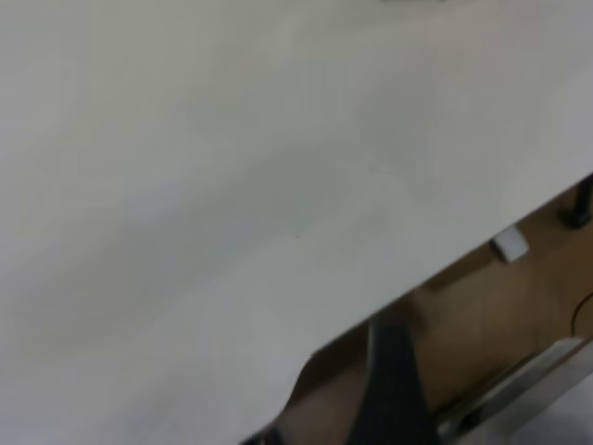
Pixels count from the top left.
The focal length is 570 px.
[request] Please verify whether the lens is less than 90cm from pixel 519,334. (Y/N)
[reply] N
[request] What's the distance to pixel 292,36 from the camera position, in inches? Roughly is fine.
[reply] Roughly 20in.
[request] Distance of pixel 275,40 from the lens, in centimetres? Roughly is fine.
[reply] Pixel 275,40 sits about 50cm away.
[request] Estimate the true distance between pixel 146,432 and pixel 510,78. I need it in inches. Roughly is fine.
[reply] I'd say 16in.
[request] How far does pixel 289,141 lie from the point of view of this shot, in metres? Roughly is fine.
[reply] Estimated at 0.47m.
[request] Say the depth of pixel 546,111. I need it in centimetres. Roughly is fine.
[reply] I'd say 50cm.
